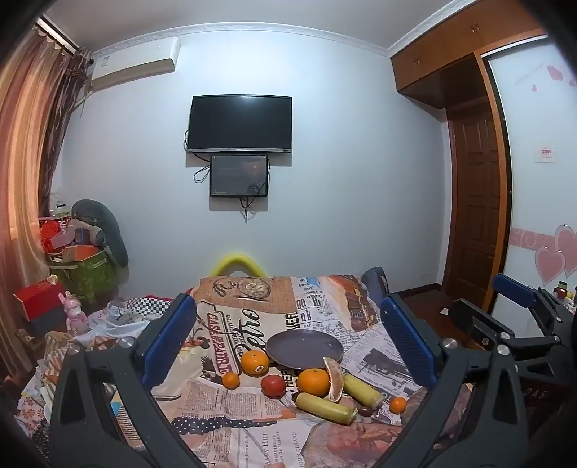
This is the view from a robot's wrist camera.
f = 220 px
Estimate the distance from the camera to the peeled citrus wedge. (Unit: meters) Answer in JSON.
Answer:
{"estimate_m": 0.36}
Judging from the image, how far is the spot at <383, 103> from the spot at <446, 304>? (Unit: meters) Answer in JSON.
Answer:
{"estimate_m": 2.02}
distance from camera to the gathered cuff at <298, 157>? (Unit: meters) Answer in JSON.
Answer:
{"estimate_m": null}
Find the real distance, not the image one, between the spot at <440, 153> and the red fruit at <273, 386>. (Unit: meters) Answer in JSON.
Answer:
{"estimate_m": 2.52}
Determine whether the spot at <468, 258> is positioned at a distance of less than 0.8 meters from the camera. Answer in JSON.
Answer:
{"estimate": false}
